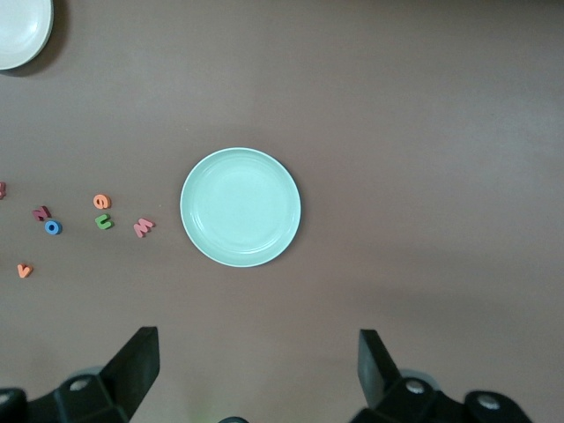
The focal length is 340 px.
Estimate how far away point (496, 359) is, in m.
0.599
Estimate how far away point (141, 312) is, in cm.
63.3
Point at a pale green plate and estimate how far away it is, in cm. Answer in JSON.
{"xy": [240, 197], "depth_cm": 57.4}
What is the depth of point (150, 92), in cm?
56.0
